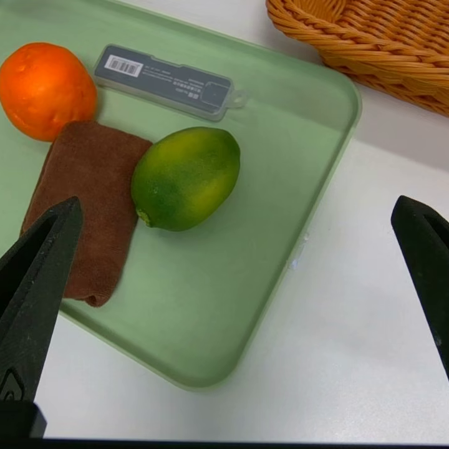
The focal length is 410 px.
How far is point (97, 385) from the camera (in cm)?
30.4
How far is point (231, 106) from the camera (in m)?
0.343
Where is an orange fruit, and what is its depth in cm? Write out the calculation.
Pixel: (43, 85)
Endpoints: (5, 111), (84, 67)
Span in pixels = sqrt((84 - 5)^2 + (111 - 67)^2) = 90 px
True span ≈ 7.0 cm
Depth = focal length * true span / span in pixels = 410 * 7.0 / 90 = 31.9 cm
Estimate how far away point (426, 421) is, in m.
0.261
